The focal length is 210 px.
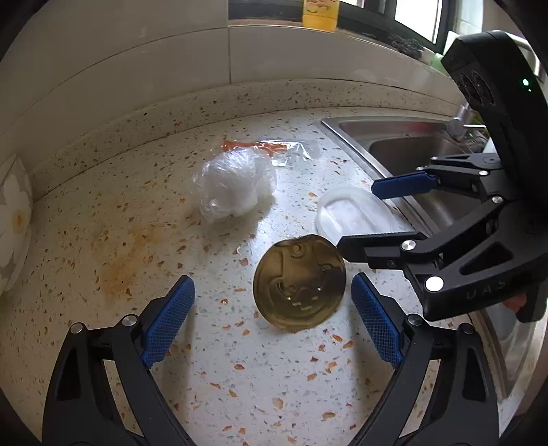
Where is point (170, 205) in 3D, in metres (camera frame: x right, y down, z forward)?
(-0.083, -0.015, 0.162)

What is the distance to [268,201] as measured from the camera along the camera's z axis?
0.547 ft

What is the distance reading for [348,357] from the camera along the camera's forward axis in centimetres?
9.9

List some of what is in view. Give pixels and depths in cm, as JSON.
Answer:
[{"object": "speckled countertop", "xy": [240, 377], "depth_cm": 9.2}, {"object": "gold can lid", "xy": [300, 283], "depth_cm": 11.0}, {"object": "crumpled plastic wrap", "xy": [235, 187], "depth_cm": 13.0}]

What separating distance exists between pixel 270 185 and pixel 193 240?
7.1cm

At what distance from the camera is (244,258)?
13.7 cm

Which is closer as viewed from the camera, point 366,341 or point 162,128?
point 366,341

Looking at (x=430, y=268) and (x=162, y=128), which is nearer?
(x=430, y=268)

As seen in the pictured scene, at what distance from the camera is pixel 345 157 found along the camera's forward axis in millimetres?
208

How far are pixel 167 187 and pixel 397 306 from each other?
0.19 meters

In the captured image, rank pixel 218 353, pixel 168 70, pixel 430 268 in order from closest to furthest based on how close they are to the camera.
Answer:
pixel 430 268
pixel 218 353
pixel 168 70

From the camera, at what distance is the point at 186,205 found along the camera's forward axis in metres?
0.16

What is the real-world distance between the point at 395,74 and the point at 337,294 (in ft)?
1.40

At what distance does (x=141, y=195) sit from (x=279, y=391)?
18.9 cm

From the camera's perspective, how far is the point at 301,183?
180mm

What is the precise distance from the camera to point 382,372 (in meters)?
0.09

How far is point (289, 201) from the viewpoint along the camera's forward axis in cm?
16.7

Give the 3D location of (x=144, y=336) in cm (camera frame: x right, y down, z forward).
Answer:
(-4.9, 4.4, 6.4)
